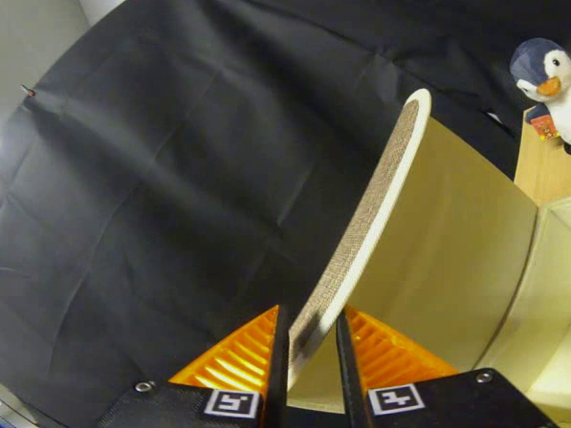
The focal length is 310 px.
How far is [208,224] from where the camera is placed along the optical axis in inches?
28.66

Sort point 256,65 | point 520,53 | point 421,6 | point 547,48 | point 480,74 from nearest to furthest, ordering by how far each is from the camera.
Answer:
point 547,48
point 520,53
point 421,6
point 480,74
point 256,65

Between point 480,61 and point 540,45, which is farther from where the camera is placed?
point 480,61

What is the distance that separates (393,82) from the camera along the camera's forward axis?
75.0 centimetres

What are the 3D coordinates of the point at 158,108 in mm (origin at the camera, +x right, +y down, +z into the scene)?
(-358, -323, 772)

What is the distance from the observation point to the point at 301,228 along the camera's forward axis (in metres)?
0.744

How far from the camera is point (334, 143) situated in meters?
0.780

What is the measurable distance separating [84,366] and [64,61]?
109.3cm

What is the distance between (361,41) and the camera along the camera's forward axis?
739mm

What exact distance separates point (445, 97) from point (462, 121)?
3.66 inches

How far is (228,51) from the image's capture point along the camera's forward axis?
79.4 cm

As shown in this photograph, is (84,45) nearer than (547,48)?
No

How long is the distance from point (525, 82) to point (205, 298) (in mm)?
774

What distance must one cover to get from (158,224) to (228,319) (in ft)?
0.991

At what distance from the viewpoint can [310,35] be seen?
0.756 metres

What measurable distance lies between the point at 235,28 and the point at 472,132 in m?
0.801

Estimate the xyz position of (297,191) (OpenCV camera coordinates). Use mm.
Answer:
(30, -62, 758)

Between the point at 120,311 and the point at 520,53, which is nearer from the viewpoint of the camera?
the point at 520,53

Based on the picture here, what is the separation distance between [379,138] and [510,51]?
1.454 ft

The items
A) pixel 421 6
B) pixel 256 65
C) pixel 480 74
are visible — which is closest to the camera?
pixel 421 6

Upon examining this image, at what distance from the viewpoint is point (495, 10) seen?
404 mm

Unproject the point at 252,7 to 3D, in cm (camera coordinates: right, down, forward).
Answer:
(-11.5, -72.3, 76.4)

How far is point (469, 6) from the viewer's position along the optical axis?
1.445 ft
